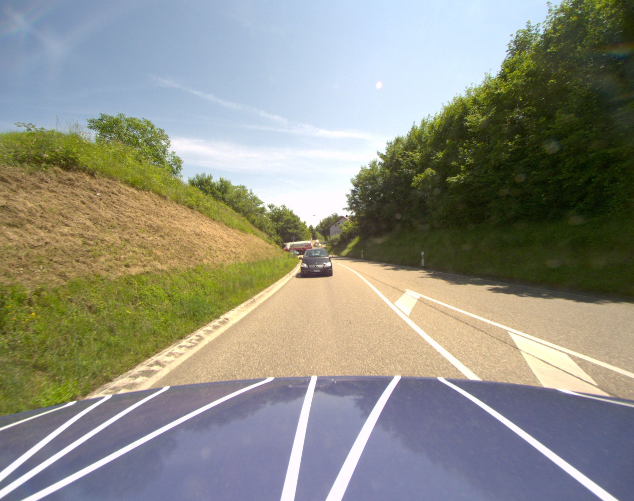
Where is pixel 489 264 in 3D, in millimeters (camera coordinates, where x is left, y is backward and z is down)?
(-8685, -12483, 731)

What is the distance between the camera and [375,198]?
104 ft

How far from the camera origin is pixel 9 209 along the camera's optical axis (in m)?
4.28

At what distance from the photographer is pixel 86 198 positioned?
641 cm

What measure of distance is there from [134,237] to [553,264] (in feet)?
47.1

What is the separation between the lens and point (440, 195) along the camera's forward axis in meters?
20.0

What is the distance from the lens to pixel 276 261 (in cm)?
1986

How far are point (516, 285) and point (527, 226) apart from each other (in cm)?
496

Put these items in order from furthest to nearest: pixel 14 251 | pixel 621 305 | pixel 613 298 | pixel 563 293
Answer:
pixel 563 293
pixel 613 298
pixel 621 305
pixel 14 251

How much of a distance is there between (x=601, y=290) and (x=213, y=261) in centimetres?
1267

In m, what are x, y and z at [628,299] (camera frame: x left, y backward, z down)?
(-8.46, -6.76, 1.32)

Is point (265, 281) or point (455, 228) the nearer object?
point (265, 281)

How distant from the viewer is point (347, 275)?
14.4 metres

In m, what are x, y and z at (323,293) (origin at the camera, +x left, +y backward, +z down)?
(-0.25, -9.12, 1.59)

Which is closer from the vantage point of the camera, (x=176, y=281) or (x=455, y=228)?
(x=176, y=281)

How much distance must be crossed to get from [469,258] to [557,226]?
3935 millimetres

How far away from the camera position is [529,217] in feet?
43.3

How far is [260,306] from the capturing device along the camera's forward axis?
23.8 ft

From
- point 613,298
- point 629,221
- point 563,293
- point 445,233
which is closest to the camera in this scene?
point 613,298

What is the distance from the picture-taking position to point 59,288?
374 centimetres

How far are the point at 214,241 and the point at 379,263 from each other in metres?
15.3

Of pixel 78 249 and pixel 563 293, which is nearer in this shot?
pixel 78 249

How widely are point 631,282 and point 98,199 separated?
49.2 feet
